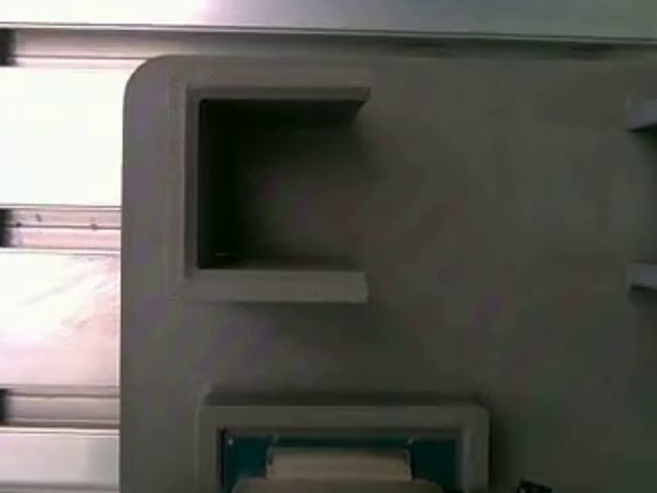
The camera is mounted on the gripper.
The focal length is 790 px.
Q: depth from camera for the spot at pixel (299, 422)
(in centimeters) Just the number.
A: 15.8
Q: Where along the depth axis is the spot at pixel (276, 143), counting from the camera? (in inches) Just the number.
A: 6.5
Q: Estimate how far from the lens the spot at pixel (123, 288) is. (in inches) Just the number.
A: 6.5
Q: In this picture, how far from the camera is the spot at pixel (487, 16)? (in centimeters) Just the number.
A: 17.4
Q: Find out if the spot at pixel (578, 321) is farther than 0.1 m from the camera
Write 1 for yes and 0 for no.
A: 1
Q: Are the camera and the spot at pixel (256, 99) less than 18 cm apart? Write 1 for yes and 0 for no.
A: 1
